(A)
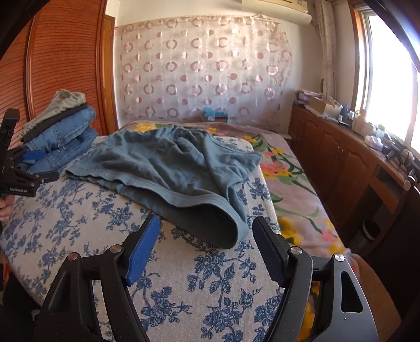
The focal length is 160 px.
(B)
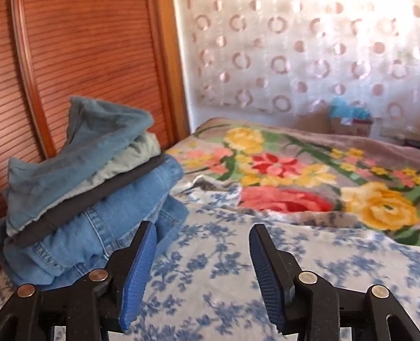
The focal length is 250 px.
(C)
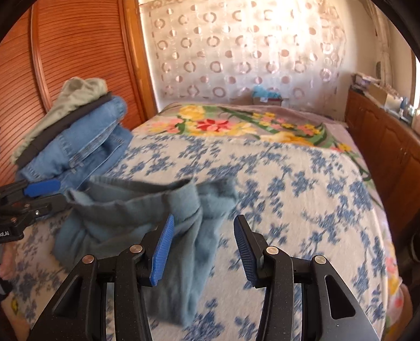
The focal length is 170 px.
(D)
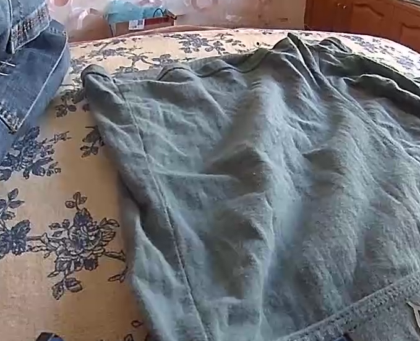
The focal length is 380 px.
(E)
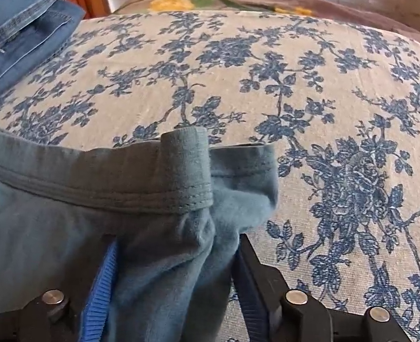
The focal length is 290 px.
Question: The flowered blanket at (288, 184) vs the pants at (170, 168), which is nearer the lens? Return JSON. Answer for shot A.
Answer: {"value": "pants"}

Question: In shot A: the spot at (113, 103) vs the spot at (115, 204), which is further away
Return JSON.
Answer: {"value": "spot at (113, 103)"}

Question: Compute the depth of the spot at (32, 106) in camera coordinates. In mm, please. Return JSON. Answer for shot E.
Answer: {"value_mm": 225}

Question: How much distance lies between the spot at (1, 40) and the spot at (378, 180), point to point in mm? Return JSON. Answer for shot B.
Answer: {"value_mm": 1464}

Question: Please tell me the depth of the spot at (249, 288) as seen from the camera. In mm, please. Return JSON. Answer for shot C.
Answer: {"value_mm": 120}

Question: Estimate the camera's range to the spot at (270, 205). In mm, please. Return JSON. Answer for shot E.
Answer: {"value_mm": 133}

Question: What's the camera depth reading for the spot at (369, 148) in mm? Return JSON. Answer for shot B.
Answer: {"value_mm": 1041}

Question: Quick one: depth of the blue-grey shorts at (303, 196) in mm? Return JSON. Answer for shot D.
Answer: {"value_mm": 165}

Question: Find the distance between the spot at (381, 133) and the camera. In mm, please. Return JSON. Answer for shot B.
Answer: {"value_mm": 1573}

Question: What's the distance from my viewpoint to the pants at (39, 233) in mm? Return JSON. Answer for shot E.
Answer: {"value_mm": 123}

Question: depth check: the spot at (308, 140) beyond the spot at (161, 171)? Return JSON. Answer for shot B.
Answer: {"value": true}

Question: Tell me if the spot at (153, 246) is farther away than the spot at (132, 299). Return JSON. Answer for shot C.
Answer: {"value": true}

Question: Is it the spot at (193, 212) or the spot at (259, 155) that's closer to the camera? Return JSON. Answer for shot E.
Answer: {"value": "spot at (193, 212)"}

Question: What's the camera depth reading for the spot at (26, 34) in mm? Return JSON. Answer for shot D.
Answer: {"value_mm": 208}

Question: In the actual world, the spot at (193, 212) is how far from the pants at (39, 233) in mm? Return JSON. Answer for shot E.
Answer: {"value_mm": 82}

